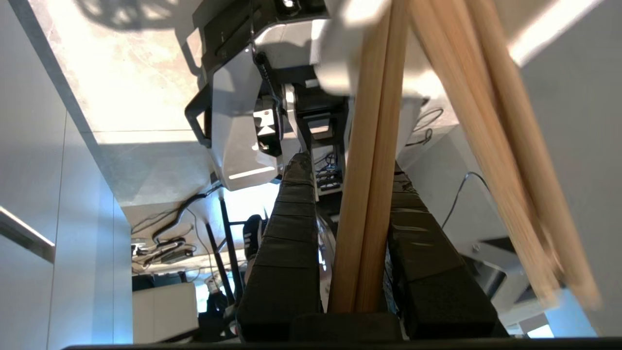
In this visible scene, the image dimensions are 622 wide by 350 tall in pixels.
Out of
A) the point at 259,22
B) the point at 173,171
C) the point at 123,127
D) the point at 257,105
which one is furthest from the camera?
the point at 173,171

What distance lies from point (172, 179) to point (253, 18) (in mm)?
1003

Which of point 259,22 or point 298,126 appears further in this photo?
point 298,126

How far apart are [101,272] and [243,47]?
76.7 cm

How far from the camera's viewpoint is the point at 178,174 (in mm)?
1309

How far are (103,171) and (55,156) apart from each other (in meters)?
0.600

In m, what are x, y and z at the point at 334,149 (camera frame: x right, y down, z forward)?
(0.063, -0.081, 0.835)

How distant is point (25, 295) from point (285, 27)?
55.6 centimetres

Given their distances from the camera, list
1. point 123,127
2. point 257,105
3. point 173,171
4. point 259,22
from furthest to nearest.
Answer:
1. point 173,171
2. point 123,127
3. point 257,105
4. point 259,22

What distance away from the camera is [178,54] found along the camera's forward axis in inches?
30.41

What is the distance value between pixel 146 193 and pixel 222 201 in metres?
0.359

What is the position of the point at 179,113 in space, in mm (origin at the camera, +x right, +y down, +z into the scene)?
(-403, -207, 968)

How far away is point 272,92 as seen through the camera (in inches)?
23.13

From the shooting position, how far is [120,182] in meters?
1.254

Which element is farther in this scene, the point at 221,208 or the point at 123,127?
the point at 221,208

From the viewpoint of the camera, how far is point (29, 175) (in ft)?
1.661

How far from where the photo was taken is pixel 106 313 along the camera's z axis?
890 millimetres

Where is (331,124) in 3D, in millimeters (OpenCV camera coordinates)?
(52, -142, 792)

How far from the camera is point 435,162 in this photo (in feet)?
5.310

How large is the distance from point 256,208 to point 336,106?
113.1 centimetres

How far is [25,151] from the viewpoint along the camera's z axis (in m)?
0.498

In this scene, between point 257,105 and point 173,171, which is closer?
point 257,105

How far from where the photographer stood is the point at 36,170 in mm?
531
